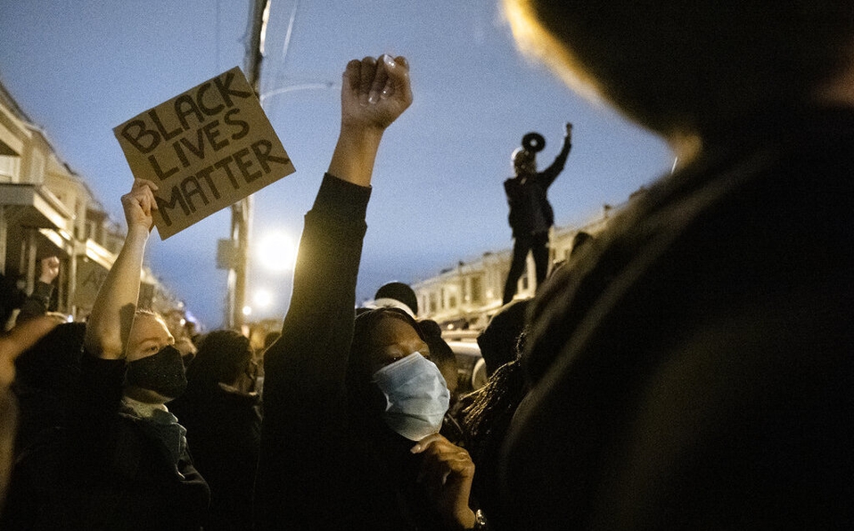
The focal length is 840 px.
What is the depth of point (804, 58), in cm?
96.9
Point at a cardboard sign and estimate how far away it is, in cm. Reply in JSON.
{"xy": [204, 151], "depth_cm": 180.9}
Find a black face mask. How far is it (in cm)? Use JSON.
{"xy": [159, 372], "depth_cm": 196.9}
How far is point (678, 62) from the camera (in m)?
0.99
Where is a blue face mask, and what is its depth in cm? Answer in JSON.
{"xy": [413, 396], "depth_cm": 158.0}
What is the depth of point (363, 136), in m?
1.29
